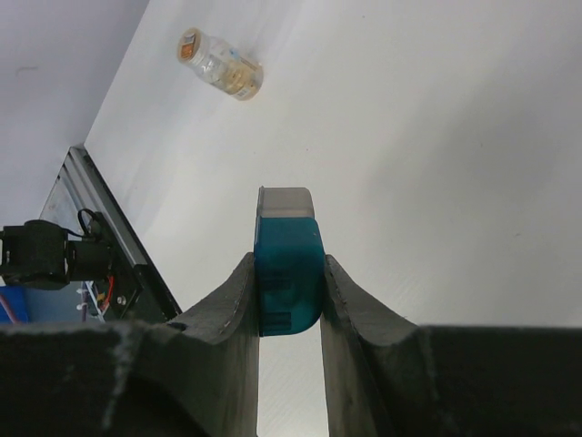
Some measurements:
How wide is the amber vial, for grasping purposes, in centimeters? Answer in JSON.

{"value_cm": 4.8}

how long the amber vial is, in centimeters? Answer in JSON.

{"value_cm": 10.1}

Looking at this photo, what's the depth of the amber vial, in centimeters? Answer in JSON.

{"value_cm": 38.7}

